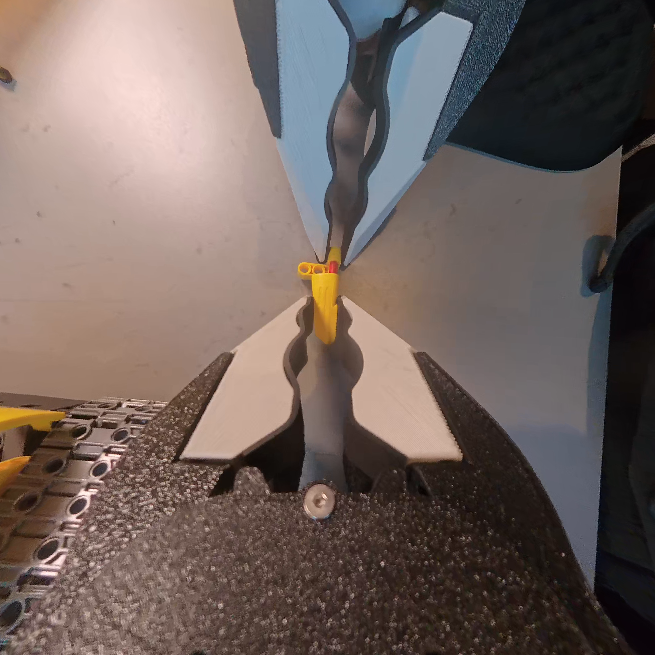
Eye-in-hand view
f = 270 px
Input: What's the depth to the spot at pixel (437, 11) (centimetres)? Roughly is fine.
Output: 9 centimetres
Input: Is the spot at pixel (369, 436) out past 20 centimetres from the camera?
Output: no
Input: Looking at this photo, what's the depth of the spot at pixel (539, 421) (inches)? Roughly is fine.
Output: 6 inches
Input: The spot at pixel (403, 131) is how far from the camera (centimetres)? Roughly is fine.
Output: 11 centimetres
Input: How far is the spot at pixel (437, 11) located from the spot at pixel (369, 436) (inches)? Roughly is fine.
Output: 5 inches
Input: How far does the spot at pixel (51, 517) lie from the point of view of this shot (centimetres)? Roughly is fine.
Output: 9 centimetres
